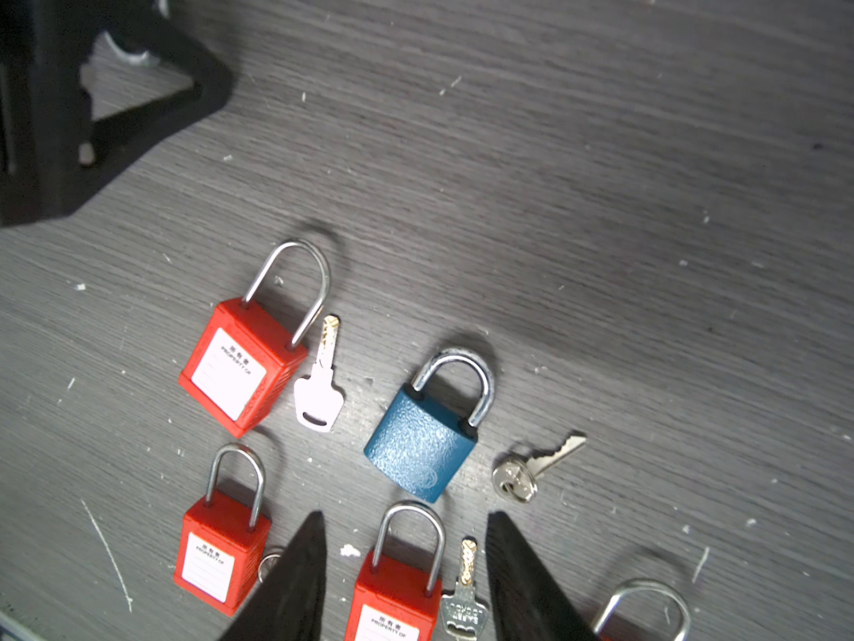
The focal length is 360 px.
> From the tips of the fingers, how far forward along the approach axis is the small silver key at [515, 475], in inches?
1.8 in
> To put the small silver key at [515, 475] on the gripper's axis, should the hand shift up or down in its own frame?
down
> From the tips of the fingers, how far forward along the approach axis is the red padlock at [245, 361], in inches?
2.7 in
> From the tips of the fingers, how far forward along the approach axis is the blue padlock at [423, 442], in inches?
1.9 in
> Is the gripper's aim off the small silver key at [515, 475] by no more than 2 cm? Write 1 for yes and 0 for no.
0
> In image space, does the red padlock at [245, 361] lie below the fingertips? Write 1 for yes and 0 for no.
0
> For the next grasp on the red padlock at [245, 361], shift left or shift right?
left
